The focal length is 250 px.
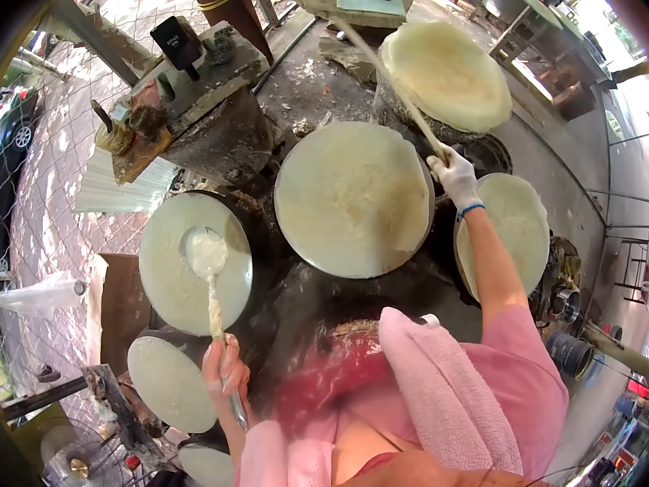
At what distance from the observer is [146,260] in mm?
593

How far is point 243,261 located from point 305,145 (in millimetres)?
320

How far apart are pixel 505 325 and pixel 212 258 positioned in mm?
476

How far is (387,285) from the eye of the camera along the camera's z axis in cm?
131.3

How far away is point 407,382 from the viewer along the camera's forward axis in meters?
0.22

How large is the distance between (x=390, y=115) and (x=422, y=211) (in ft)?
1.27

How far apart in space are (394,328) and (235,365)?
23.5 centimetres

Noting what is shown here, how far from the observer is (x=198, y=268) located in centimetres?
39.2

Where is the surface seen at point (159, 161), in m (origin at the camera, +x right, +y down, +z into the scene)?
(-0.830, -0.425, 1.011)

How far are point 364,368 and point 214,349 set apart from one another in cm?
21.1

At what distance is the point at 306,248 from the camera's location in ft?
1.89

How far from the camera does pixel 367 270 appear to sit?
1.881 ft

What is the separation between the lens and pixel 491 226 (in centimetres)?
38.0

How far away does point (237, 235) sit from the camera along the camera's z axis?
57.6 cm

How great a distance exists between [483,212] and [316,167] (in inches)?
15.04

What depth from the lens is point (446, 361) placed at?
0.780 ft

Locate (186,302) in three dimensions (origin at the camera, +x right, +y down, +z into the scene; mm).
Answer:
(-371, 152, 581)

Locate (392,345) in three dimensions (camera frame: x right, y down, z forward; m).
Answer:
(0.089, 0.133, 0.298)
